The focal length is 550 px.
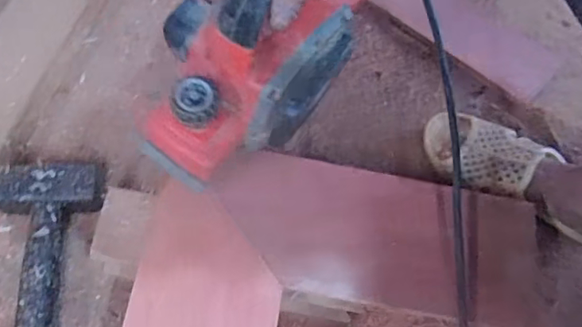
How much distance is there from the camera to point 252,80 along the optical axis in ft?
1.539

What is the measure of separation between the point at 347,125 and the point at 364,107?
3.7 centimetres

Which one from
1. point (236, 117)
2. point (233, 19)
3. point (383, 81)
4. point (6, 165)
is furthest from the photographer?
point (383, 81)

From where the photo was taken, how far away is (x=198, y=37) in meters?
0.485

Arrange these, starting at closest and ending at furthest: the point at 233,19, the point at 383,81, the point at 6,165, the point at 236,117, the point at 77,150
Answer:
the point at 233,19
the point at 236,117
the point at 6,165
the point at 77,150
the point at 383,81

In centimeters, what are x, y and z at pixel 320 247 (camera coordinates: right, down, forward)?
(2.7, 7.9, 52.6)

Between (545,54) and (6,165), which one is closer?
(6,165)

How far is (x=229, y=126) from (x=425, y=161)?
293mm

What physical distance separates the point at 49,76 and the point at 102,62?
72 millimetres

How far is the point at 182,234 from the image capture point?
0.521 m

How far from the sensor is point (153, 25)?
773 millimetres

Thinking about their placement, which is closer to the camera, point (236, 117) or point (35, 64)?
point (236, 117)

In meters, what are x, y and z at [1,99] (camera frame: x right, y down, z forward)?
(-0.359, -0.079, 0.664)

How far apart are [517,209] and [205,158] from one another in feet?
1.049

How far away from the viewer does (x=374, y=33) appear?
2.596 feet

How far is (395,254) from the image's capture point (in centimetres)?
53.5

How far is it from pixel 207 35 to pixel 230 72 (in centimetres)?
4.0

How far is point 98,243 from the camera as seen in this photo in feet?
1.811

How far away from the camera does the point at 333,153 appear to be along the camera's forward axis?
0.701m

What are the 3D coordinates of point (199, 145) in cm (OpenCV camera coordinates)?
(-8.1, -1.5, 48.8)

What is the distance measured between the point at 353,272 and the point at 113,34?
478mm

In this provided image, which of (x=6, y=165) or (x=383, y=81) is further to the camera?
(x=383, y=81)

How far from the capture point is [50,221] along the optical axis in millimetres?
595
